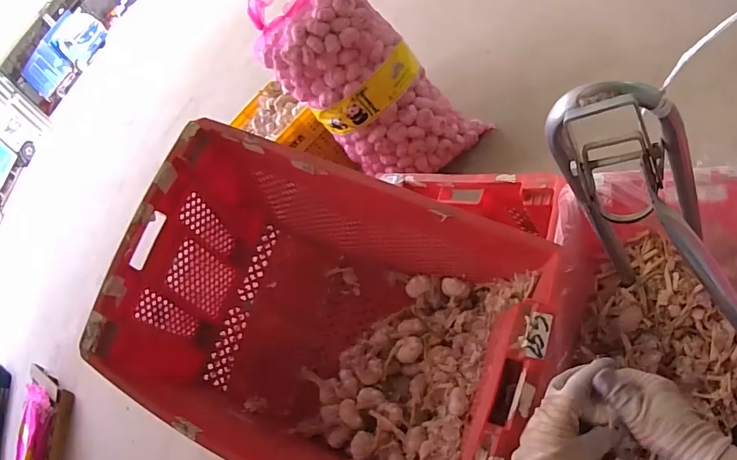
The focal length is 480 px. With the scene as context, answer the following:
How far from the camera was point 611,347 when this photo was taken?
2.226ft

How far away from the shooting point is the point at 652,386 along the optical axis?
36.5 centimetres

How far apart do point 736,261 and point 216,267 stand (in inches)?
36.74

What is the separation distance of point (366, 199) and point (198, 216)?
34.3cm

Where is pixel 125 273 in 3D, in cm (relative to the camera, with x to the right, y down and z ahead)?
(-39.3, 7.2, 69.4)

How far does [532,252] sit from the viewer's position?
63.3cm

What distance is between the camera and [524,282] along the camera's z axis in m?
0.708

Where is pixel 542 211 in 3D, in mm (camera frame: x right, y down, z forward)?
(294, -31, 781)

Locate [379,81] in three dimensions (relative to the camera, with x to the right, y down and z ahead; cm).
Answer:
(1.9, -37.2, 118.2)

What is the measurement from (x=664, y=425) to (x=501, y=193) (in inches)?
22.96

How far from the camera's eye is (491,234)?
64.6 centimetres

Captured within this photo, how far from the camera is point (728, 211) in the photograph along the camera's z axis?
56.3 centimetres

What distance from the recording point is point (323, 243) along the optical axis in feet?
3.289

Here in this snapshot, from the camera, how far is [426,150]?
1293 millimetres

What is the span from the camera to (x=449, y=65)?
1.913m
